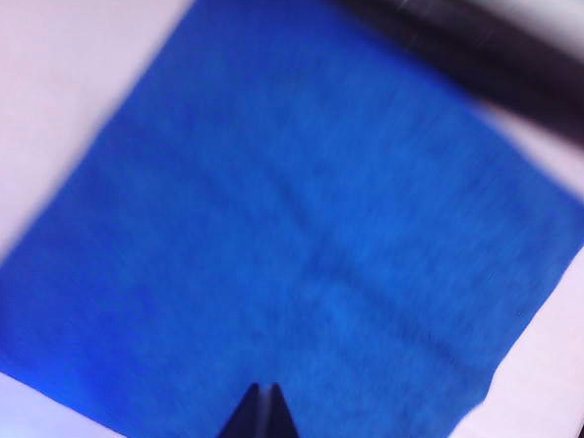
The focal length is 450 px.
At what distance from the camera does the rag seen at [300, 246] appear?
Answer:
Roughly 0.280 m from the viewpoint.
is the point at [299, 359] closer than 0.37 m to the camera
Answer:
Yes
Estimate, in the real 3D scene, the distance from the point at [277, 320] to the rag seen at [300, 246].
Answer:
They're about 0.049 m apart.
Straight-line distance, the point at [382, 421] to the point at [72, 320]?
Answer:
My estimate is 0.209 m.
